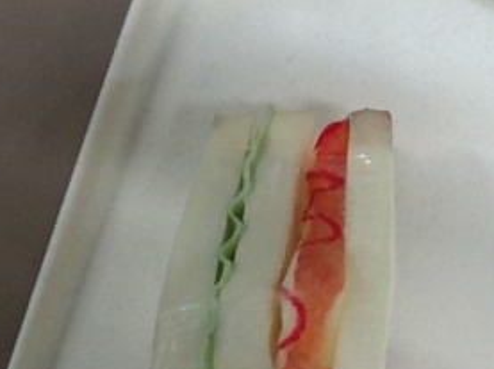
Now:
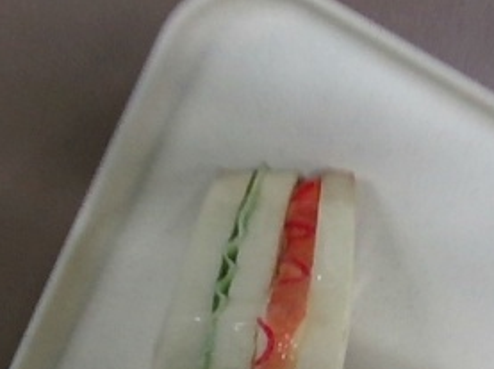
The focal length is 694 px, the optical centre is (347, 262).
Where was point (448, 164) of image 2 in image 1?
[467, 61]
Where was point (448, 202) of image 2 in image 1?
[469, 102]
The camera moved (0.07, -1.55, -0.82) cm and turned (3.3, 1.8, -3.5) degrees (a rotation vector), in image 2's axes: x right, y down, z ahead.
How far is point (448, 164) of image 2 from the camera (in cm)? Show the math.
Match in image 1: (467, 61)
Lens distortion: small
With the camera's turn undone = (467, 61) rotated by (-3.3, -1.8, 3.5) degrees = (454, 111)
Parallax in y = 111 − 164 = -53 px
Pixels from centre = 111 − 262 = -151 px
Depth = (focal length × move down − pixels from centre × move ahead) / parallax = (694 × (-1.55) − (-151) × (-0.82)) / (-53) = (-1075.7 − 123.82) / (-53) = -1199.52 / (-53) = 22.6 cm
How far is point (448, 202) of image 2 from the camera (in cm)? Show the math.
Match in image 1: (469, 102)
Lens distortion: small
With the camera's turn undone = (469, 102) rotated by (-3.3, -1.8, 3.5) degrees = (454, 151)
Parallax in y = 151 − 202 = -51 px
Pixels from centre = 151 − 262 = -111 px
Depth = (focal length × move down − pixels from centre × move ahead) / parallax = (694 × (-1.55) − (-111) × (-0.82)) / (-51) = (-1075.7 − 91.02) / (-51) = -1166.72 / (-51) = 22.9 cm
